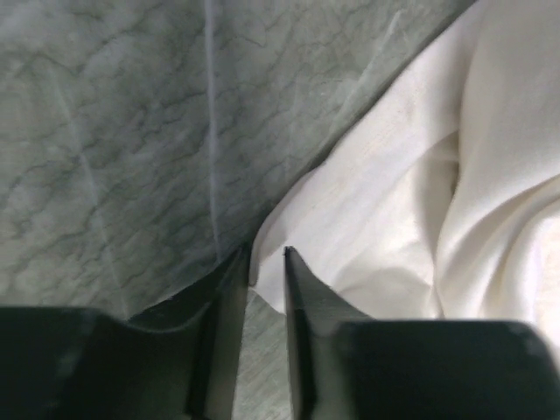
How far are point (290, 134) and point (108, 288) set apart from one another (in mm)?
89

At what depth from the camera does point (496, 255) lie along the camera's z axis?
19.3cm

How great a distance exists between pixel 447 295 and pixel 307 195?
0.13m

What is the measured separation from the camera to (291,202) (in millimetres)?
151

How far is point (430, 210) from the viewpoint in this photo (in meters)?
0.21

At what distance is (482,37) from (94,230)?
188mm

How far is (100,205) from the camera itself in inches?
4.21

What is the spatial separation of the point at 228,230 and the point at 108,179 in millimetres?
52

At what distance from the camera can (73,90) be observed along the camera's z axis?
89 millimetres

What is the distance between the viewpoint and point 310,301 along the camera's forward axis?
0.300 ft

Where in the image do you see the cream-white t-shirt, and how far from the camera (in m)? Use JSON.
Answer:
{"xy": [420, 192], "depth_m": 0.201}

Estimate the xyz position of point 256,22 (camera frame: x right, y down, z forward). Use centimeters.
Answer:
(-0.7, -6.0, 10.8)

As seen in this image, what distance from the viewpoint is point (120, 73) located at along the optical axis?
0.306 feet

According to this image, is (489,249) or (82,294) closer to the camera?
(82,294)

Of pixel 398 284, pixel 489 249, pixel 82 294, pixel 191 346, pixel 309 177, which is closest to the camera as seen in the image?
pixel 191 346

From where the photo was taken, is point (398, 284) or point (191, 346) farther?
point (398, 284)

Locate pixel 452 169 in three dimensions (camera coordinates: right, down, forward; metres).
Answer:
(0.105, -0.026, 0.205)

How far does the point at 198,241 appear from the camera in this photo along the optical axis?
135 mm
